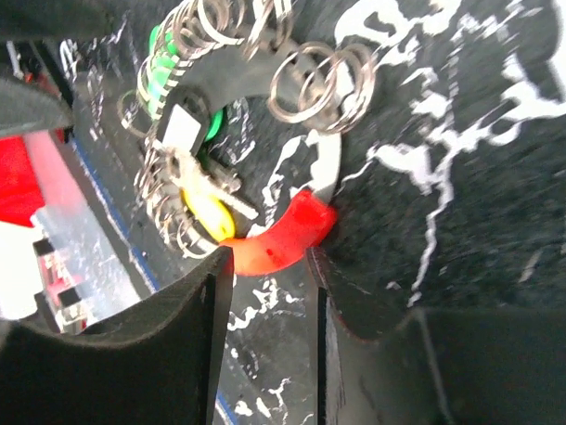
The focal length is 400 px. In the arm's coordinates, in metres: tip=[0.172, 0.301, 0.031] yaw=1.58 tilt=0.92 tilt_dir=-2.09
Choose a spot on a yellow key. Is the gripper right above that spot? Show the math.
Yellow key: pixel (212, 213)
Spot straight below the gripper: (285, 244)
Error right in the picture ≈ -0.054 m
Error up in the picture ≈ -0.008 m, ignoring height (the point only appears above the landing spot because of the viewpoint)
Picture right, in the arm's axes = (cos(yaw), sin(yaw)) = (cos(1.58), sin(1.58)) = (-0.009, 1.000)
Picture up, in the arm's axes = (-sin(yaw), cos(yaw)) = (-1.000, -0.009)
Move = error right × picture right + error up × picture up = -0.054 × (-0.009, 1.000) + (-0.008) × (-1.000, -0.009) = (0.008, -0.054) m
Goal = tip + move = (0.172, 0.301) + (0.008, -0.054) = (0.180, 0.247) m
Distance to move = √(0.008² + (-0.054)²) = 0.055 m
Lined up (within 0.02 m)? 0.055 ≥ 0.02, so no
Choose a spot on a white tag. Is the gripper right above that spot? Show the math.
White tag: pixel (184, 127)
Spot straight below the gripper: (285, 244)
Error right in the picture ≈ -0.056 m
Error up in the picture ≈ 0.036 m
Picture right, in the arm's axes = (cos(yaw), sin(yaw)) = (cos(1.58), sin(1.58)) = (-0.009, 1.000)
Picture up, in the arm's axes = (-sin(yaw), cos(yaw)) = (-1.000, -0.009)
Move = error right × picture right + error up × picture up = -0.056 × (-0.009, 1.000) + 0.036 × (-1.000, -0.009) = (-0.035, -0.056) m
Goal = tip + move = (0.172, 0.301) + (-0.035, -0.056) = (0.137, 0.245) m
Distance to move = √((-0.035)² + (-0.056)²) = 0.066 m
Lined up (within 0.02 m)? 0.066 ≥ 0.02, so no
